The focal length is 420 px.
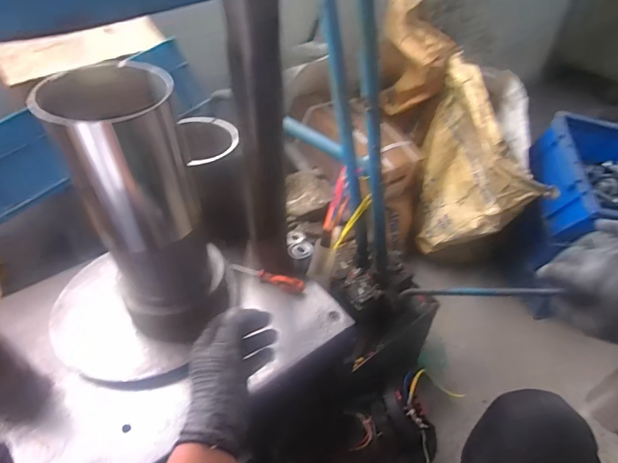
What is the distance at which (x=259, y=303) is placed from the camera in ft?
2.243

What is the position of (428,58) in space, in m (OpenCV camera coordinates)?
(0.310, -0.440, 1.092)

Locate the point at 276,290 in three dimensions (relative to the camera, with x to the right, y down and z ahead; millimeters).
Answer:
(-53, 101, 701)

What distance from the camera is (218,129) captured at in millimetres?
726

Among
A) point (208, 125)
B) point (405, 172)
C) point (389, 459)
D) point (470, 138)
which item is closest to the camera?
point (208, 125)

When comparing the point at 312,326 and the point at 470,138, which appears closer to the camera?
the point at 312,326

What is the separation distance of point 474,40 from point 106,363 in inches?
74.33

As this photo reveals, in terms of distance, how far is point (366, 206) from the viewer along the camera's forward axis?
75.3cm

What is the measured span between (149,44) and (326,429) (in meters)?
0.794

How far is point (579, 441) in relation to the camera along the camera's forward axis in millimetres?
495

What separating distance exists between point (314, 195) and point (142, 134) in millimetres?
547

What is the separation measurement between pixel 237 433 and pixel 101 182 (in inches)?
11.56

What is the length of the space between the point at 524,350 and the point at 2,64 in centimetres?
128.6

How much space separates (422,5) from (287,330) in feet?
2.944

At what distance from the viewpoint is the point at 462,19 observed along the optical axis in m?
1.752

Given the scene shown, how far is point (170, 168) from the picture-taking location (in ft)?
1.580

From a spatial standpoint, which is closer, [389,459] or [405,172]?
[389,459]

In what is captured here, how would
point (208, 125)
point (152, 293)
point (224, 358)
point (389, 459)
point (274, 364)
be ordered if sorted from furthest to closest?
point (389, 459)
point (208, 125)
point (274, 364)
point (152, 293)
point (224, 358)

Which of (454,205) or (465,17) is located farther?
(465,17)

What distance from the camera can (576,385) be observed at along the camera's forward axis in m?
1.027

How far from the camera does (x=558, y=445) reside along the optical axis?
50.2 centimetres

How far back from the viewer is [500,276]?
1.171 meters

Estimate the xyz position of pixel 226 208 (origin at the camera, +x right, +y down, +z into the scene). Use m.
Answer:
(-0.145, -0.039, 0.770)
